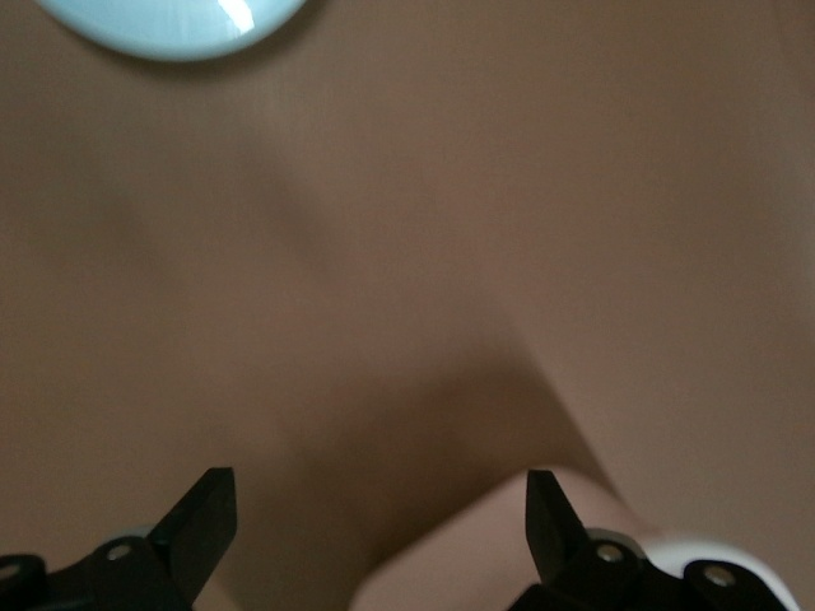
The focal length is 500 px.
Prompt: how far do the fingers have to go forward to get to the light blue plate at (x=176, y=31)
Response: 0.124 m

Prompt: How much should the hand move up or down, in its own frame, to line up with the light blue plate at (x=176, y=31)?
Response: 0.207 m up

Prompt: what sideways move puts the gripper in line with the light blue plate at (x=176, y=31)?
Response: 0.120 m left

